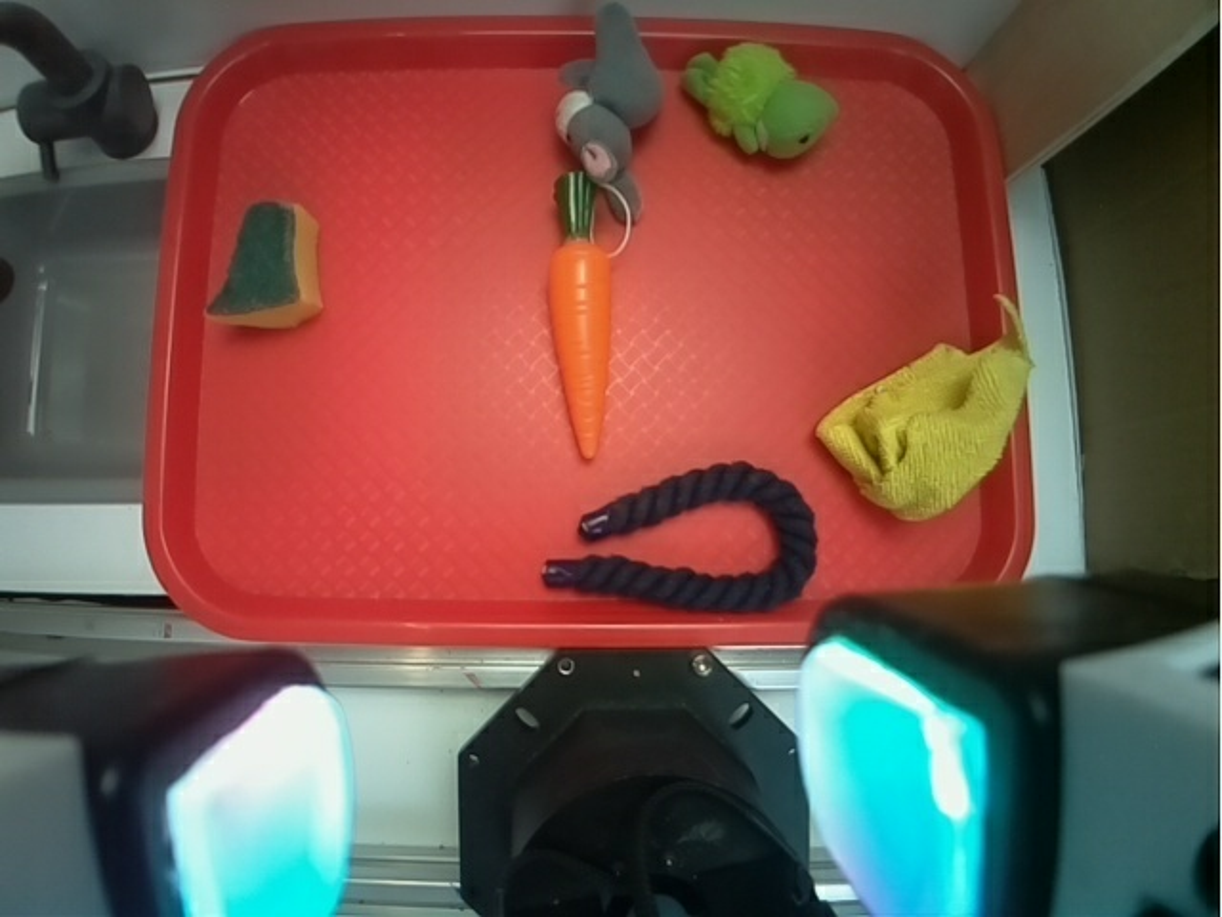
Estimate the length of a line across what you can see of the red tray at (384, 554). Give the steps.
True span: about 39.8 cm
Edges: (157, 332), (995, 332)
Span in pixels = 995 - 157 = 838 px
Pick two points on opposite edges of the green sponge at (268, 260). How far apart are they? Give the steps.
True span: about 5.6 cm
Edges: (262, 326), (275, 201)
Span in pixels = sqrt((275 - 262)^2 + (326 - 201)^2) = 126 px
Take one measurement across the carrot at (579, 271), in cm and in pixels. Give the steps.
True span: about 12.5 cm
Edges: (579, 172), (579, 449)
Span in pixels = 449 - 172 = 277 px
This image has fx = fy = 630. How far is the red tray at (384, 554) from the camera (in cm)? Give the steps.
Depth = focal length * true span / span in pixels = 630 * 39.8 / 838 = 29.9 cm
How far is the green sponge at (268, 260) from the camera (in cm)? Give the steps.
Depth = focal length * true span / span in pixels = 630 * 5.6 / 126 = 28.0 cm
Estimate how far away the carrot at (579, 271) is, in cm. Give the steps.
Depth = focal length * true span / span in pixels = 630 * 12.5 / 277 = 28.4 cm
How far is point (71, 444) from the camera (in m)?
0.295
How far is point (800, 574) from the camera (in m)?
0.281
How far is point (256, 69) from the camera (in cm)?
30.3
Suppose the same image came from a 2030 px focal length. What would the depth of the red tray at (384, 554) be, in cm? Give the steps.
Depth = focal length * true span / span in pixels = 2030 * 39.8 / 838 = 96.4 cm
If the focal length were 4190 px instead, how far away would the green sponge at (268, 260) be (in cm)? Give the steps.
Depth = focal length * true span / span in pixels = 4190 * 5.6 / 126 = 186.2 cm
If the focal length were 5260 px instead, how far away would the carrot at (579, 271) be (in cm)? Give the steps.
Depth = focal length * true span / span in pixels = 5260 * 12.5 / 277 = 237.4 cm
